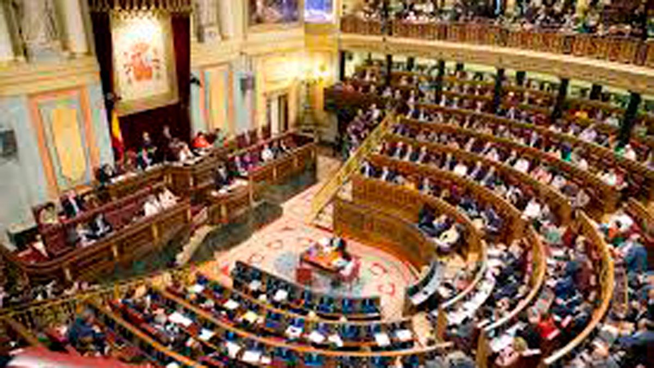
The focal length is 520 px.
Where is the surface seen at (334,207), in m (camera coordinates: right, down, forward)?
(0.23, 0.67, 14.95)

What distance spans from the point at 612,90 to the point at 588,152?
6.10 m

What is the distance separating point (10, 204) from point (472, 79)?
51.7 ft

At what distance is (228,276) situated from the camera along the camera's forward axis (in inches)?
513

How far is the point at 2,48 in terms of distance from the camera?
11797 mm

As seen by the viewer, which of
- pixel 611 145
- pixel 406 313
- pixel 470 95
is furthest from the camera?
pixel 470 95

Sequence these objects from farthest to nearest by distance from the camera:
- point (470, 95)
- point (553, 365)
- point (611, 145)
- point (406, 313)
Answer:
point (470, 95) > point (611, 145) > point (406, 313) > point (553, 365)

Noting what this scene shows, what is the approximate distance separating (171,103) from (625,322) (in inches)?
515

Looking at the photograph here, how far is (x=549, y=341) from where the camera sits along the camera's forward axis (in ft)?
27.8

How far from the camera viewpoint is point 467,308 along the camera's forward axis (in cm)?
984

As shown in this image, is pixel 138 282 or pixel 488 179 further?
pixel 488 179

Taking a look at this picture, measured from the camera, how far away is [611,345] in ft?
25.6

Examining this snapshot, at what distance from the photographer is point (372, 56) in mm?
23203

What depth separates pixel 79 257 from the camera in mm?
11438

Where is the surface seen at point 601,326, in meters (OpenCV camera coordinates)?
(4.30, 2.23, 8.16)

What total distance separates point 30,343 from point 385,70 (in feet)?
52.6

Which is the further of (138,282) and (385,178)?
(385,178)

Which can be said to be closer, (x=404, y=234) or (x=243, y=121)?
(x=404, y=234)

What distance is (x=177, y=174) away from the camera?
15227 millimetres

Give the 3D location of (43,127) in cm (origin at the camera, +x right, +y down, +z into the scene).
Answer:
(-701, -140, 1292)

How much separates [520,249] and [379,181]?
14.9ft

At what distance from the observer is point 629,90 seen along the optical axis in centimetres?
1330

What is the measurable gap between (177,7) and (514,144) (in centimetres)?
1030
